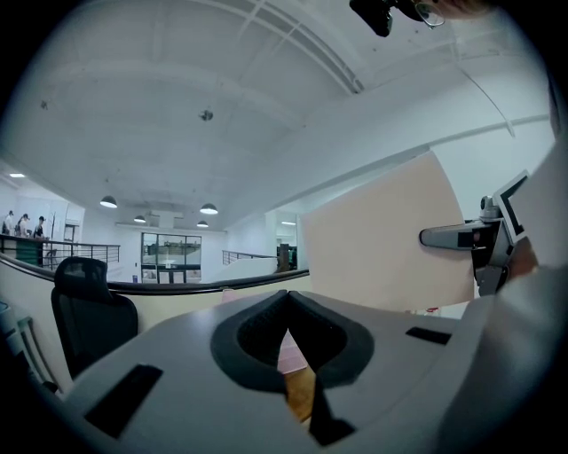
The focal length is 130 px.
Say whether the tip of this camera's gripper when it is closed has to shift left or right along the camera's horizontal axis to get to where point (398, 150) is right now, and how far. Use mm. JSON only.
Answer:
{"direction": "right", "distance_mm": 1229}

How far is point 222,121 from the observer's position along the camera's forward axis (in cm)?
205.7

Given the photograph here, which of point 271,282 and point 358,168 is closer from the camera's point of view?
point 271,282

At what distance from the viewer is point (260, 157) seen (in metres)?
3.258

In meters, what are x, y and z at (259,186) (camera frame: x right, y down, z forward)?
(-0.729, -1.091, 3.493)

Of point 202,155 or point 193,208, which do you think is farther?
point 193,208

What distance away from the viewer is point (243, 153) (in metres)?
3.078

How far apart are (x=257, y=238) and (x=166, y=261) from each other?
4.908m

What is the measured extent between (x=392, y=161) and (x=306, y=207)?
3.322 m

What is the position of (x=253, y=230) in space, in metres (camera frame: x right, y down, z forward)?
(-1.122, 0.107, 4.441)

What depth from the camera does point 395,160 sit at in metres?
1.233

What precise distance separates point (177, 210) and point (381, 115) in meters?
7.149

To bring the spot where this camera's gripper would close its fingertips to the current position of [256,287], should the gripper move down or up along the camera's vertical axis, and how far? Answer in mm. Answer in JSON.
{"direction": "down", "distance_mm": 343}

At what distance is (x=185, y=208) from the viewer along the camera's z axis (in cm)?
513.4

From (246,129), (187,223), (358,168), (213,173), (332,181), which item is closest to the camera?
(358,168)

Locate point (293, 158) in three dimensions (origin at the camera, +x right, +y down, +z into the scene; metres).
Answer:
(0.133, -1.366, 2.483)

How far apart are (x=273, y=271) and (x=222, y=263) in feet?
14.170

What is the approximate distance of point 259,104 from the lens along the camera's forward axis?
1.749 m

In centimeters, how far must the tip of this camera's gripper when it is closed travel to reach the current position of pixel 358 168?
183.9

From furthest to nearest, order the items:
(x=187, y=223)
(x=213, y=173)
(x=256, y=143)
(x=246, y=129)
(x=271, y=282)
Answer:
(x=187, y=223) → (x=213, y=173) → (x=256, y=143) → (x=246, y=129) → (x=271, y=282)

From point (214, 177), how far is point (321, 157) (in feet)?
11.398

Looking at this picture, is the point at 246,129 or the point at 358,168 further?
the point at 246,129

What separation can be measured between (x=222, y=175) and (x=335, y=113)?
349.0 centimetres

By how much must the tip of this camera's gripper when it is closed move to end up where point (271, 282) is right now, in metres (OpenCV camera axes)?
(-0.115, 0.331, 0.773)

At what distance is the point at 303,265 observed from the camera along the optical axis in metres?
4.411

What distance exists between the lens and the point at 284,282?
927mm

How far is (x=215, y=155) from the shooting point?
2976 millimetres
